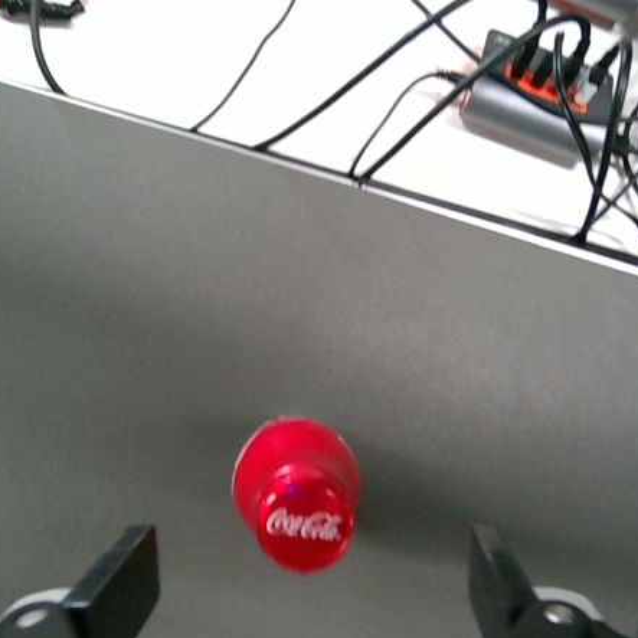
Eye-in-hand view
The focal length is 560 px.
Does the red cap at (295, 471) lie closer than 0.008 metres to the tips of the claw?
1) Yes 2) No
2
